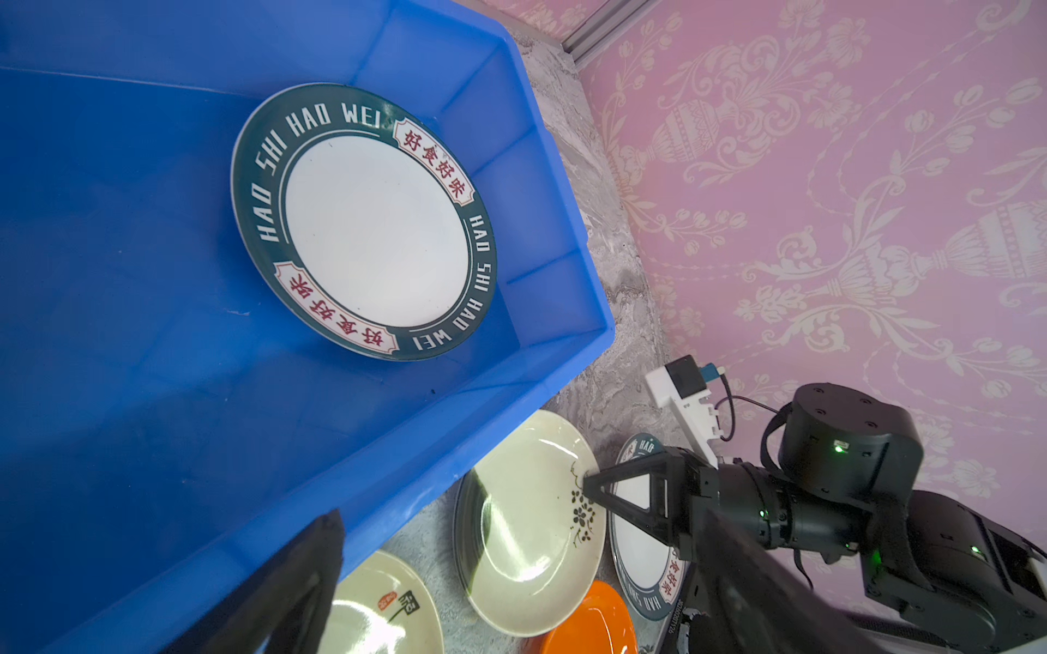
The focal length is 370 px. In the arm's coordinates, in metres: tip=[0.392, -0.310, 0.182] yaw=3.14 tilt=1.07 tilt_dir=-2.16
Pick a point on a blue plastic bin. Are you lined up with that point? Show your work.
Blue plastic bin: at (194, 425)
Spot straight below the gripper: (386, 512)
Offset right in the picture ≈ -0.054 m
Offset up in the picture ≈ 0.033 m
Picture right, in the arm's axes = (cos(yaw), sin(yaw)) = (cos(3.14), sin(3.14)) = (-1.000, 0.002)
Picture up, in the arm's axes = (-sin(yaw), cos(yaw)) = (-0.002, -1.000)
Move = offset right × picture right + offset up × picture up = -0.054 × (-1.000, 0.002) + 0.033 × (-0.002, -1.000) = (0.054, -0.033) m
Goal = tip + move = (0.392, -0.310) + (0.054, -0.033) = (0.446, -0.343) m
Distance to move = √(0.054² + (-0.033)²) = 0.063 m
Lined up (within 0.02 m)? 0.063 ≥ 0.02, so no
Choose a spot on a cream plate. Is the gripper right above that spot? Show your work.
Cream plate: at (529, 527)
Spot straight below the gripper: (386, 512)
Offset right in the picture ≈ 0.180 m
Offset up in the picture ≈ -0.032 m
Picture right, in the arm's axes = (cos(yaw), sin(yaw)) = (cos(3.14), sin(3.14)) = (-1.000, 0.002)
Picture up, in the arm's axes = (-sin(yaw), cos(yaw)) = (-0.002, -1.000)
Move = offset right × picture right + offset up × picture up = 0.180 × (-1.000, 0.002) + (-0.032) × (-0.002, -1.000) = (-0.180, 0.032) m
Goal = tip + move = (0.392, -0.310) + (-0.180, 0.032) = (0.212, -0.278) m
Distance to move = √((-0.180)² + 0.032²) = 0.183 m
Lined up (within 0.02 m)? 0.183 ≥ 0.02, so no
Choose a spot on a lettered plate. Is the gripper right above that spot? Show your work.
Lettered plate: at (361, 214)
Spot straight below the gripper: (386, 512)
Offset right in the picture ≈ 0.002 m
Offset up in the picture ≈ 0.166 m
Picture right, in the arm's axes = (cos(yaw), sin(yaw)) = (cos(3.14), sin(3.14)) = (-1.000, 0.002)
Picture up, in the arm's axes = (-sin(yaw), cos(yaw)) = (-0.002, -1.000)
Move = offset right × picture right + offset up × picture up = 0.002 × (-1.000, 0.002) + 0.166 × (-0.002, -1.000) = (-0.002, -0.166) m
Goal = tip + move = (0.392, -0.310) + (-0.002, -0.166) = (0.390, -0.476) m
Distance to move = √((-0.002)² + (-0.166)²) = 0.166 m
Lined up (within 0.02 m)? 0.166 ≥ 0.02, so no
